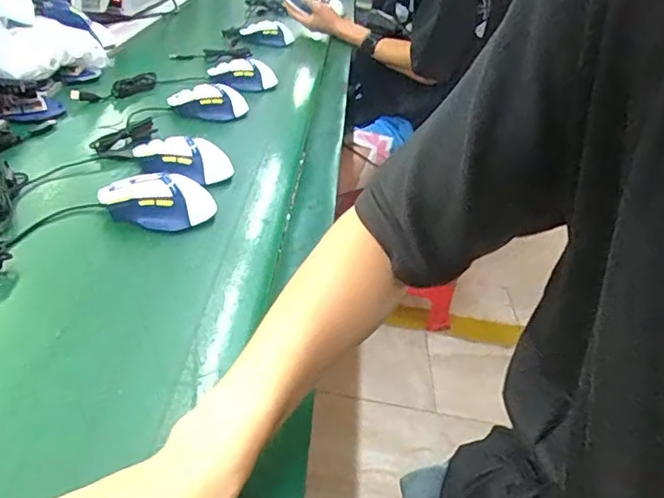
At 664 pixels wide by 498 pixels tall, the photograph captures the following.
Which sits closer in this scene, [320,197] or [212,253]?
[212,253]

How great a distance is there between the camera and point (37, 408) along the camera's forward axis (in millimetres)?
368

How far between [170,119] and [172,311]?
40.4cm

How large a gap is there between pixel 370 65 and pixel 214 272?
83.9cm

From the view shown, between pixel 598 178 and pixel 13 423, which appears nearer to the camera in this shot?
pixel 598 178

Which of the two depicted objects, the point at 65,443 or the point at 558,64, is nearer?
the point at 558,64

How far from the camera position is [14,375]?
1.258ft

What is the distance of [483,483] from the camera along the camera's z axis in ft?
1.343

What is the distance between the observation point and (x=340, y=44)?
1.292 metres

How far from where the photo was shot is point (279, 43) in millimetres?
1208

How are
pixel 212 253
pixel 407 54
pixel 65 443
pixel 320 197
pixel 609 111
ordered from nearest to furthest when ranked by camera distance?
pixel 609 111
pixel 65 443
pixel 212 253
pixel 320 197
pixel 407 54

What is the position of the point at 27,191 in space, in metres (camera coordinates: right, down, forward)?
(-0.332, -0.063, 0.571)

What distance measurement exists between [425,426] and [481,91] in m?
1.181

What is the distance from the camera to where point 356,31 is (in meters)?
1.320

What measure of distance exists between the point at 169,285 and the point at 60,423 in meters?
0.165

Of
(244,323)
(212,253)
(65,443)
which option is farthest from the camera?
(212,253)

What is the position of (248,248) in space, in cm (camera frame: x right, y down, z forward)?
(-8.8, -0.1, 56.6)

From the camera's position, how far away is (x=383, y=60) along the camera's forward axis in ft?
3.989

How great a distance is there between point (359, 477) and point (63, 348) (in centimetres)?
92.5

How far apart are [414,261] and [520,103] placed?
12.4 cm

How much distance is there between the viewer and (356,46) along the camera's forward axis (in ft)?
4.259

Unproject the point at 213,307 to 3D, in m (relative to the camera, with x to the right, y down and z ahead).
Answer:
(-0.105, 0.052, 0.478)

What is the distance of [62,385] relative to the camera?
38.8 centimetres
